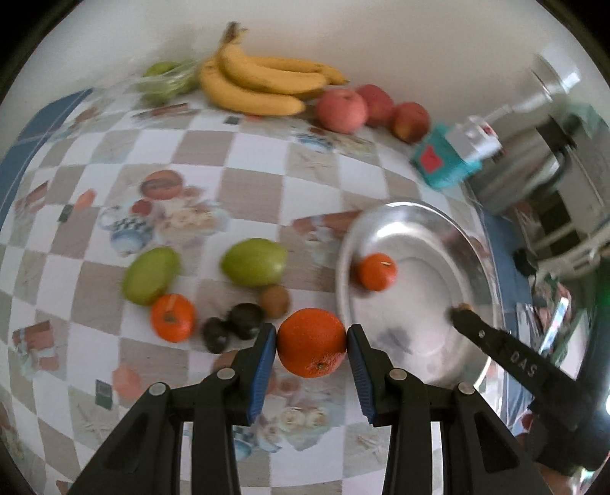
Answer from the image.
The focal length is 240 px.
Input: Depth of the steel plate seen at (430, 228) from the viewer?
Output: 26.1 cm
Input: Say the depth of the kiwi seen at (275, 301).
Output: 17.1 cm
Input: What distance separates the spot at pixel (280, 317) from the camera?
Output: 17.5 cm
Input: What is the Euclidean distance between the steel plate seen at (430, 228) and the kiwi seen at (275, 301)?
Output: 21.1 cm
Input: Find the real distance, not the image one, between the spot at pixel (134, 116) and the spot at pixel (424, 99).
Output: 50.6 cm
